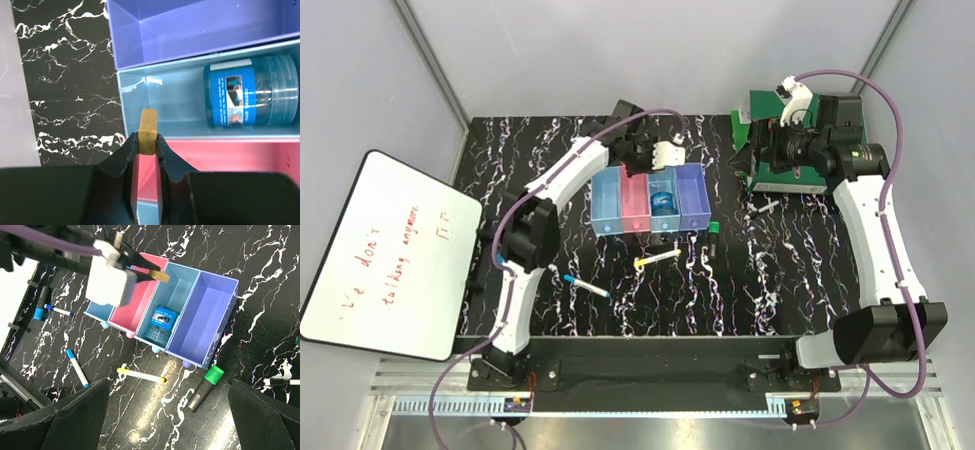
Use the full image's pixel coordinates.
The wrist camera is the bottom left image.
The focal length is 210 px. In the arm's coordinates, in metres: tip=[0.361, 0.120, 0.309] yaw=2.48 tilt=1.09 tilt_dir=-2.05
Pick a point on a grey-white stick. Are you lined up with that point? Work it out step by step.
Grey-white stick: pixel (299, 382)
Going straight down, the gripper lands at: (219, 391)
Error right in the picture ≈ 0.142 m
Error up in the picture ≈ 0.013 m
Picture right, in the arm's axes = (cos(yaw), sin(yaw)) = (cos(2.48), sin(2.48)) = (-0.789, 0.614)
Picture up, in the arm's axes = (-sin(yaw), cos(yaw)) = (-0.614, -0.789)
Move = error right * picture right + error up * picture up = 0.142 * (-0.789, 0.614) + 0.013 * (-0.614, -0.789) = (-0.120, 0.077) m
New position = tip + move = (0.361, 0.120) + (-0.120, 0.077) = (0.241, 0.197) m
Length of the move = sqrt((-0.120)^2 + 0.077^2) = 0.143 m
Lined up (within 0.02 m)? 0.143 >= 0.02, so no
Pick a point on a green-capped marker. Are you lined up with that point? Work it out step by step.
Green-capped marker: pixel (206, 386)
Going straight down, the gripper lands at: (219, 391)
Error right in the picture ≈ -0.022 m
Error up in the picture ≈ 0.009 m
Picture right, in the arm's axes = (cos(yaw), sin(yaw)) = (cos(2.48), sin(2.48)) = (-0.789, 0.614)
Picture up, in the arm's axes = (-sin(yaw), cos(yaw)) = (-0.614, -0.789)
Move = error right * picture right + error up * picture up = -0.022 * (-0.789, 0.614) + 0.009 * (-0.614, -0.789) = (0.012, -0.021) m
New position = tip + move = (0.361, 0.120) + (0.012, -0.021) = (0.373, 0.099) m
Length of the move = sqrt(0.012^2 + (-0.021)^2) = 0.024 m
Lined up (within 0.02 m)? 0.024 >= 0.02, so no
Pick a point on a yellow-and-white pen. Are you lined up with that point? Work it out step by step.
Yellow-and-white pen: pixel (141, 374)
Going straight down, the gripper lands at: (219, 391)
Error right in the picture ≈ -0.172 m
Error up in the picture ≈ 0.041 m
Picture right, in the arm's axes = (cos(yaw), sin(yaw)) = (cos(2.48), sin(2.48)) = (-0.789, 0.614)
Picture up, in the arm's axes = (-sin(yaw), cos(yaw)) = (-0.614, -0.789)
Move = error right * picture right + error up * picture up = -0.172 * (-0.789, 0.614) + 0.041 * (-0.614, -0.789) = (0.111, -0.138) m
New position = tip + move = (0.361, 0.120) + (0.111, -0.138) = (0.472, -0.018) m
Length of the move = sqrt(0.111^2 + (-0.138)^2) = 0.177 m
Lined up (within 0.02 m)? 0.177 >= 0.02, so no
